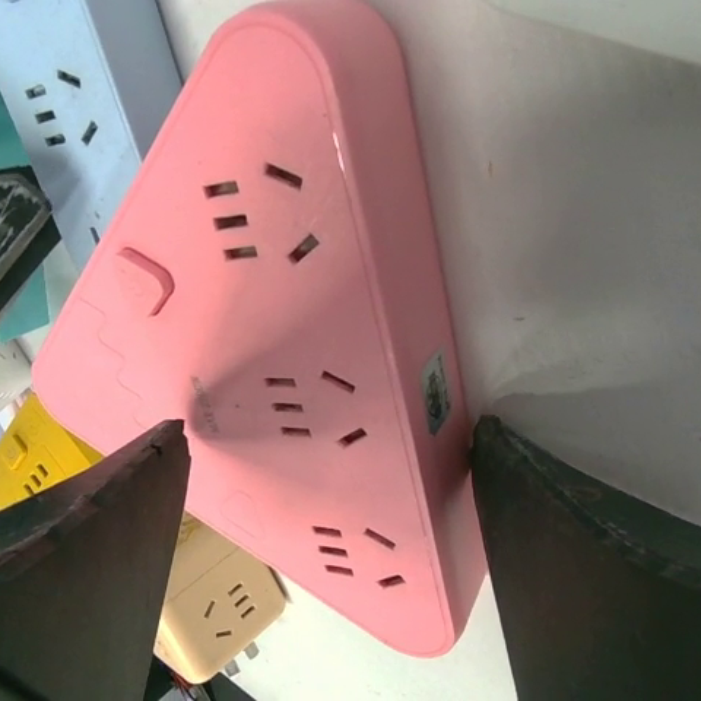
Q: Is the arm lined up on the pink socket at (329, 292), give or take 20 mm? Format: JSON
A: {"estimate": false}
